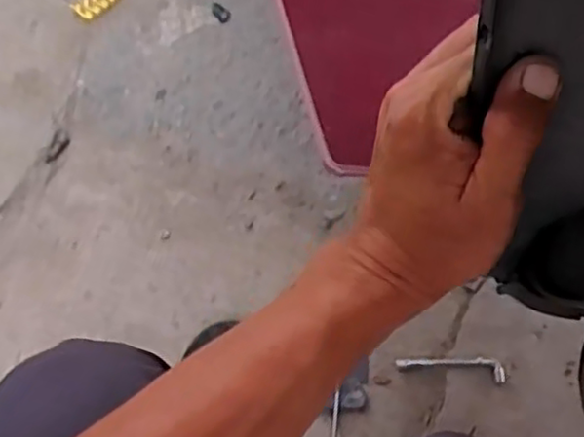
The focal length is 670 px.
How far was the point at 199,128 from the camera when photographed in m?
1.033

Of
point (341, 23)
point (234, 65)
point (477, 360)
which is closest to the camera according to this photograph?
point (341, 23)

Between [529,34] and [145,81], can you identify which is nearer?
[529,34]

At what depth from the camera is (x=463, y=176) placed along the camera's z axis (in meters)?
0.261

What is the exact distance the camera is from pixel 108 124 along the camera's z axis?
1.063m

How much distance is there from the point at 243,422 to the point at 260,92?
0.796m

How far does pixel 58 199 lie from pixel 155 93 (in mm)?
209

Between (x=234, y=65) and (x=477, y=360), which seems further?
(x=234, y=65)

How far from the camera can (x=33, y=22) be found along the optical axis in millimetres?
1117

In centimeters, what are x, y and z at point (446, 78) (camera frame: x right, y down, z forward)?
(6.1, -5.5, 25.6)

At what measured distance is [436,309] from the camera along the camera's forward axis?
2.817 feet

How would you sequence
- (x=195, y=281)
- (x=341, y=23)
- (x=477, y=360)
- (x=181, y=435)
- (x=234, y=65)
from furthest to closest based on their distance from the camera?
(x=234, y=65)
(x=195, y=281)
(x=477, y=360)
(x=341, y=23)
(x=181, y=435)

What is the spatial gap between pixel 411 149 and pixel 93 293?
791 millimetres

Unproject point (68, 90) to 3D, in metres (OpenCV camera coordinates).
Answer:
(-0.337, -0.199, 1.095)

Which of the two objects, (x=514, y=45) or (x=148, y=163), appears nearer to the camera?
(x=514, y=45)

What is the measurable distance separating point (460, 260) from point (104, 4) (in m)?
1.006

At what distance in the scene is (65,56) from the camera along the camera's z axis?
1092mm

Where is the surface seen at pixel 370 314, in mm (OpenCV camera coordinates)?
(36, 43, 297)

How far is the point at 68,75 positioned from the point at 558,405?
0.861 meters

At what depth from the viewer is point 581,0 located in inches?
8.60

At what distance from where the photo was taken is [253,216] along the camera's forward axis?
979mm

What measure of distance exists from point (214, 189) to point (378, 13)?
404 millimetres

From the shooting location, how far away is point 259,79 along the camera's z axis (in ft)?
3.395
